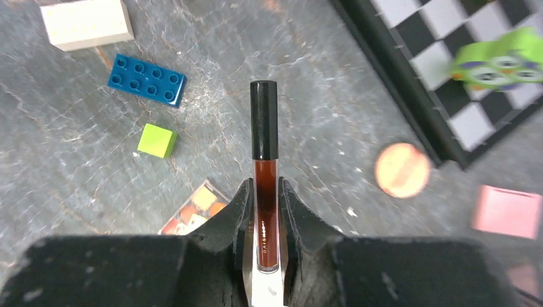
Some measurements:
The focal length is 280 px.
Looking through the camera, the spot at x=349, y=26 is about 28.7 cm away.
Going straight from the spot at x=213, y=41 to the spot at x=127, y=213 covers 18.7 cm.
The spot at x=136, y=167 and the spot at x=374, y=149 are 24.4 cm apart.
The spot at x=12, y=79 sits 24.8 cm from the camera.
The distance from the spot at x=349, y=26 to the spot at x=12, y=79 is 32.5 cm.
